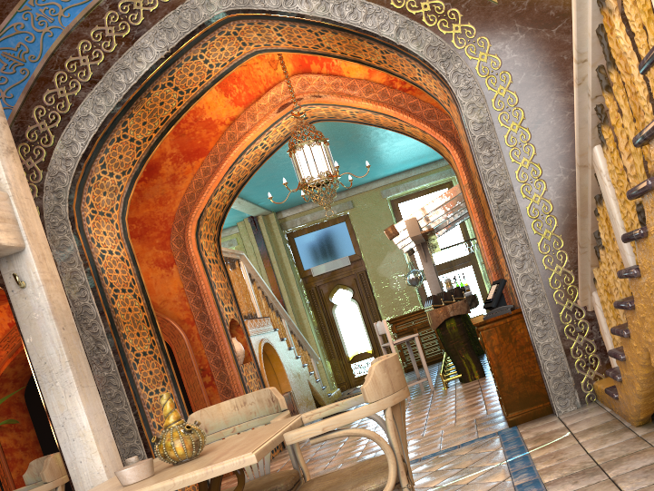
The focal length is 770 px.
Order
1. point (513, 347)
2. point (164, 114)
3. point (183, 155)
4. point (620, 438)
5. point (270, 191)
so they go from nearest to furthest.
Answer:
point (620, 438), point (513, 347), point (164, 114), point (183, 155), point (270, 191)

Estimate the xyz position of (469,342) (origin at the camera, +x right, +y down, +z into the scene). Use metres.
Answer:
(2.18, 1.47, 11.60)

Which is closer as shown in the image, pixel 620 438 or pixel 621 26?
pixel 621 26

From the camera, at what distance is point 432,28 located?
7185 mm

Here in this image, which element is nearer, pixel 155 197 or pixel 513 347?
pixel 513 347

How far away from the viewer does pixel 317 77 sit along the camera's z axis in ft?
34.2

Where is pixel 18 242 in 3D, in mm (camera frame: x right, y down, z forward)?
(-1847, 4, 5289)

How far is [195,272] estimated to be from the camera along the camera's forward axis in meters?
10.6

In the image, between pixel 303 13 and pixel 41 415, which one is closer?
pixel 303 13

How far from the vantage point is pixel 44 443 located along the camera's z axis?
11.7 m

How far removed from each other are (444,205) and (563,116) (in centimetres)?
586

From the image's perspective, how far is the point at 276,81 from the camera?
1052 centimetres

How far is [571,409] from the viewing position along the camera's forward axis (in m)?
6.64

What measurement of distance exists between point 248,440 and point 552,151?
438 centimetres

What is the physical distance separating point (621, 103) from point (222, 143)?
7.67 meters

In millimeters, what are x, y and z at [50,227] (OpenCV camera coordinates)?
(-2373, -132, 7529)

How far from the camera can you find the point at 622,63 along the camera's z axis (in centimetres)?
344

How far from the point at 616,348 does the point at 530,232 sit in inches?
75.4

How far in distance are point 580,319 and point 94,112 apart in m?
4.72

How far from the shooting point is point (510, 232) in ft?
22.5

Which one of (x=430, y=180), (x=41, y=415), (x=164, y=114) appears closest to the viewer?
(x=164, y=114)

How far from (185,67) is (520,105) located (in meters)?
3.19

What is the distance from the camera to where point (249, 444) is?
11.6ft
